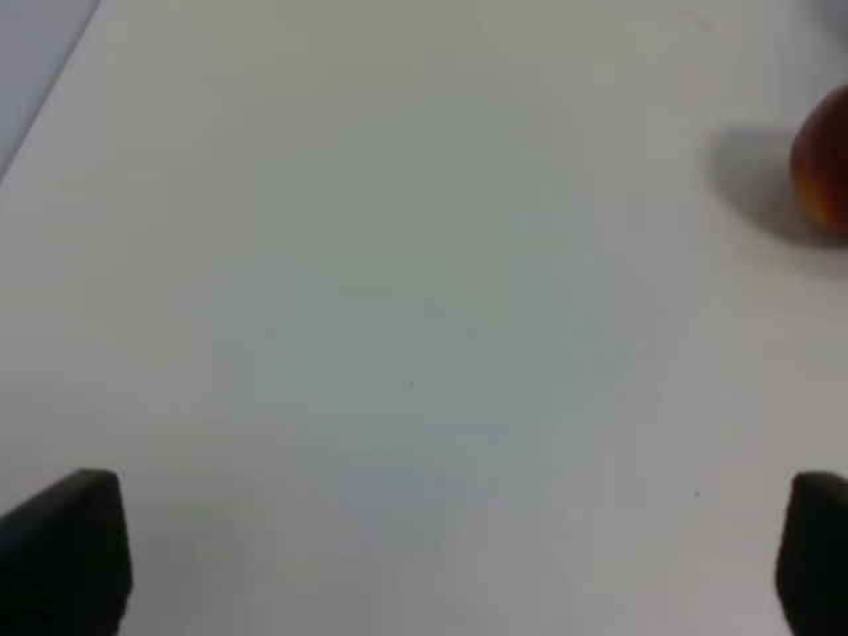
I need to move sideways to line up with the apple at x=824, y=159, and the move is 19 centimetres right.
The apple at x=824, y=159 lies ahead of the gripper tips, along the gripper axis, by 29 centimetres.
